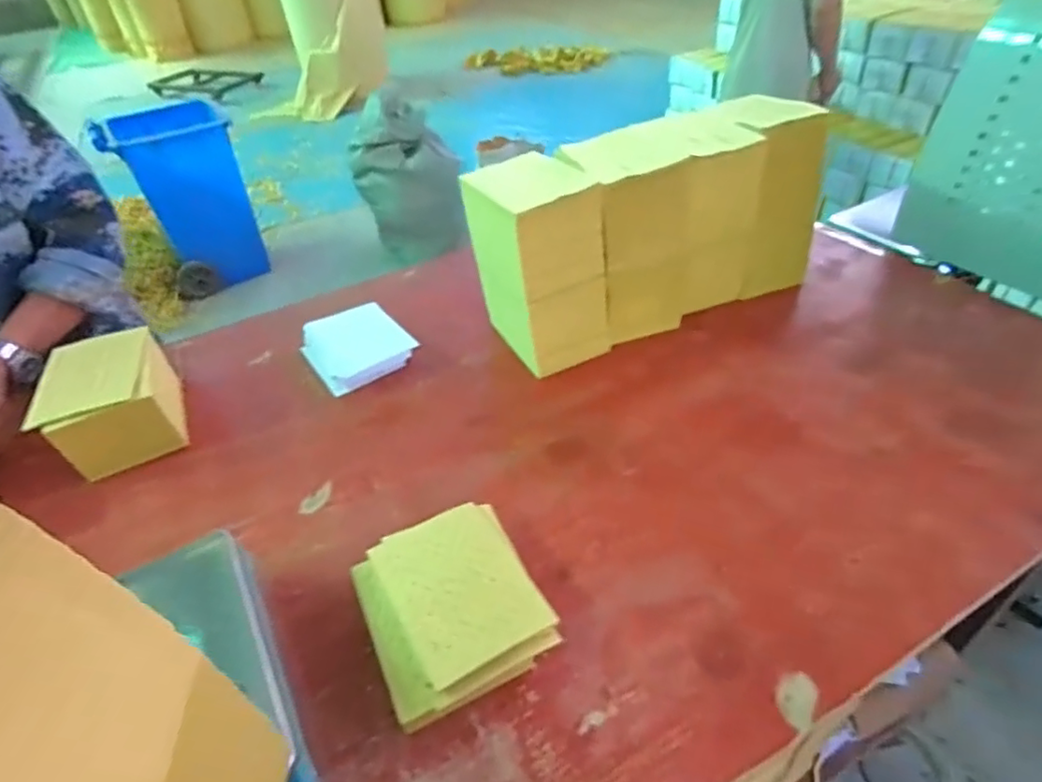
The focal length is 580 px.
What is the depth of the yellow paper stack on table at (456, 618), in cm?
54.0
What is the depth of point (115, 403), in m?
0.695
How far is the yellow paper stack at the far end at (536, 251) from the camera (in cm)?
79.9
